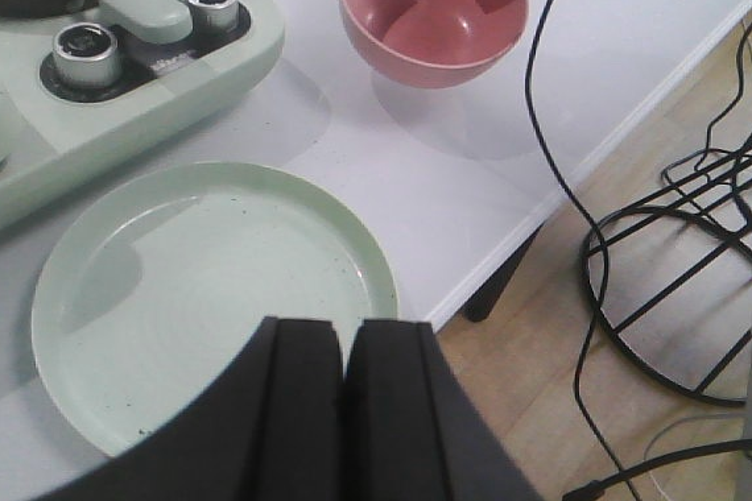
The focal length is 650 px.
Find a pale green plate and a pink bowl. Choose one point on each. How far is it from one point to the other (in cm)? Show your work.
Pale green plate: pixel (160, 281), depth ≈ 35.6 cm
Pink bowl: pixel (418, 20), depth ≈ 50.5 cm
Difference across the image ≈ 24.7 cm
Depth difference = 50.5 − 35.6 = 14.9 cm
Distance = √(difference across the image² + depth difference²) = √(24.7² + 14.9²) = 28.8 cm
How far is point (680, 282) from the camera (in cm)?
120.0
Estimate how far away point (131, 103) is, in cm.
35.6
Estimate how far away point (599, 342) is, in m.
1.304
